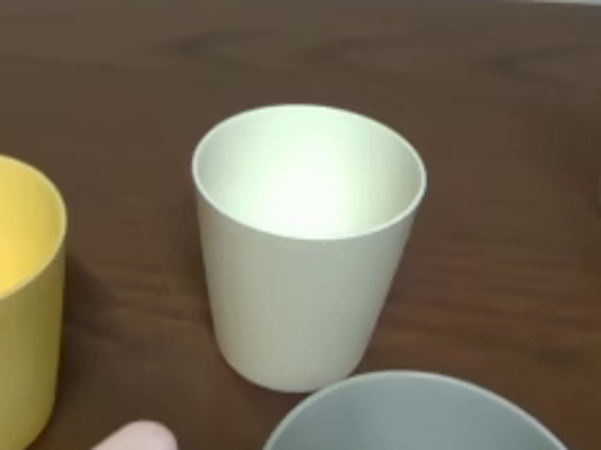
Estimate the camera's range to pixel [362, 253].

26.1cm.

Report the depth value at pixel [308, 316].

27.8cm.

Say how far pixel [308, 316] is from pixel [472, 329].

9.8cm.

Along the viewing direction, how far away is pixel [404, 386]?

21.2cm.

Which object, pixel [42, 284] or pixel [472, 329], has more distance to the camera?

Pixel [472, 329].

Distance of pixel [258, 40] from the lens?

52.6cm.

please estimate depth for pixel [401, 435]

22.0cm.

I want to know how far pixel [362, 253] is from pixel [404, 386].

5.7cm.

